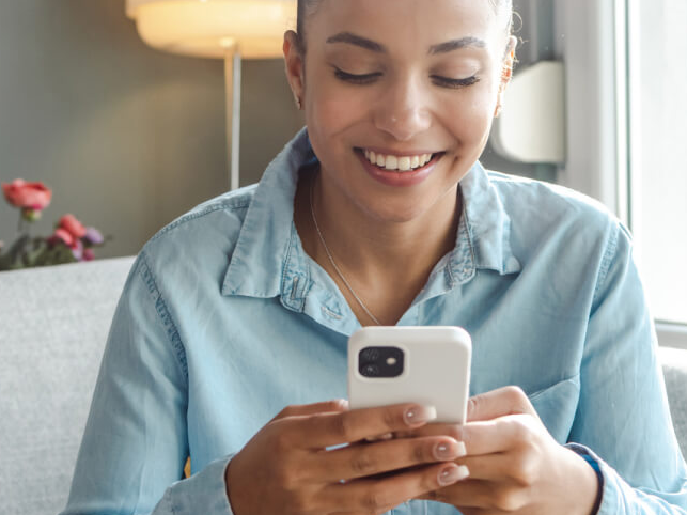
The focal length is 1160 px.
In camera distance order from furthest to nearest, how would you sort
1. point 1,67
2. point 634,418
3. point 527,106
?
point 1,67 > point 527,106 > point 634,418

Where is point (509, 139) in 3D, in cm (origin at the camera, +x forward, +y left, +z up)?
(135, -18, 13)

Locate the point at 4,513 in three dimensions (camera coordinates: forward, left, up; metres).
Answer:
(1.09, 0.33, -0.25)

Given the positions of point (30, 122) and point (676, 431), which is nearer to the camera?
point (676, 431)

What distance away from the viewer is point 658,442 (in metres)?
0.84

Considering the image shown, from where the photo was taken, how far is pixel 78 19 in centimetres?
226

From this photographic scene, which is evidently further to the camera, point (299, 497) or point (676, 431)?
point (676, 431)

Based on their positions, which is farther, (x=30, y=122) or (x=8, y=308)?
(x=30, y=122)

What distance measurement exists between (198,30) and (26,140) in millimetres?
526

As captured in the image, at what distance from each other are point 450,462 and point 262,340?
0.25m

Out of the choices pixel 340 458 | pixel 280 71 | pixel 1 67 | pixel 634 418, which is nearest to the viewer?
pixel 340 458

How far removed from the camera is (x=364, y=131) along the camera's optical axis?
70 cm

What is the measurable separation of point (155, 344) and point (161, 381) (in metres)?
0.03

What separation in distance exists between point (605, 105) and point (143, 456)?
870mm

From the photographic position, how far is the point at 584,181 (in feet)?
4.85

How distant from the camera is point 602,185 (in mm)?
1498

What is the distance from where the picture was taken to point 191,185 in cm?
220

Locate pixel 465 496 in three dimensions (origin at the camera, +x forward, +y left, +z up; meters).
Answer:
(0.67, -0.07, -0.13)

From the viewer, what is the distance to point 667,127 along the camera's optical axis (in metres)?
1.53

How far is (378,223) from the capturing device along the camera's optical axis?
83cm

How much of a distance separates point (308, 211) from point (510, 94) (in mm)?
456

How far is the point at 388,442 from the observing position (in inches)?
24.3

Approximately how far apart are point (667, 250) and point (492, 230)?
749 mm
